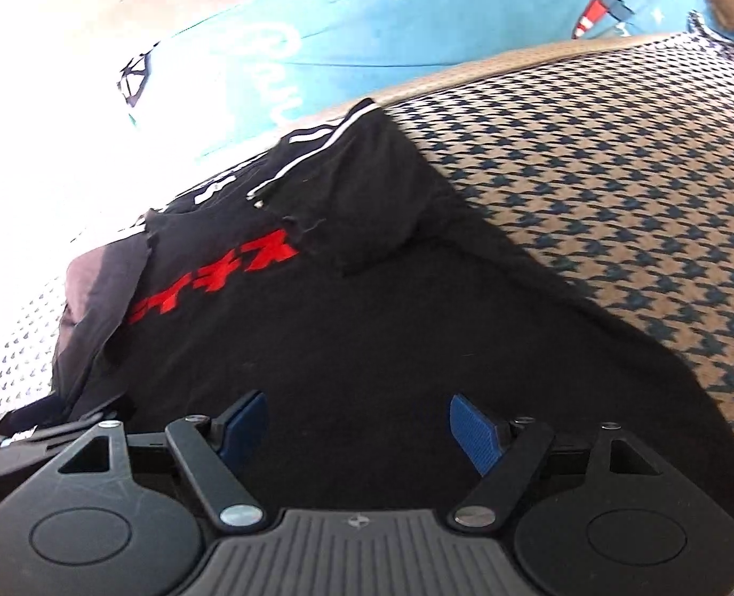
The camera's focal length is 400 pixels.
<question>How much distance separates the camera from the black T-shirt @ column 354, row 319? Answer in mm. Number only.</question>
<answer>221</answer>
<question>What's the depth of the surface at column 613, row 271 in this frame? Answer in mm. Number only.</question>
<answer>190</answer>
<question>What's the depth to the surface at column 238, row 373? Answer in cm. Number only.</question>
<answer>21.9</answer>
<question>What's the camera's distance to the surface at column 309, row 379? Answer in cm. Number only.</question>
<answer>20.3</answer>
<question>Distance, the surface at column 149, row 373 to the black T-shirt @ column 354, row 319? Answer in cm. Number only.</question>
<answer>15.0</answer>
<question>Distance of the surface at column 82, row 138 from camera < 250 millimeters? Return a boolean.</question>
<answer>false</answer>
